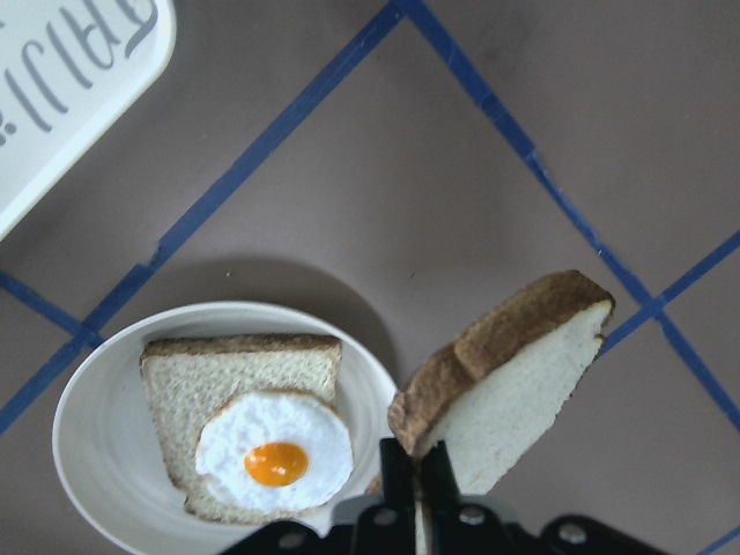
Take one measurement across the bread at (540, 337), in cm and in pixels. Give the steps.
True size ≈ 6.3 cm
Edges: (444, 439), (592, 282)
Size in pixels = sqrt((592 - 444)^2 + (439 - 282)^2) = 216 px
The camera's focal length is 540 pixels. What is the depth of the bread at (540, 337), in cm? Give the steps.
Depth = focal length * true size / size in pixels = 540 * 6.3 / 216 = 15.8 cm
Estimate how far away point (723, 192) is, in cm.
30.9
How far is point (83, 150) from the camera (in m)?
0.25
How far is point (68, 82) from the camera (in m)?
0.24
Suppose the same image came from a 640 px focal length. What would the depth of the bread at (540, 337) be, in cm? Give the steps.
Depth = focal length * true size / size in pixels = 640 * 6.3 / 216 = 18.7 cm
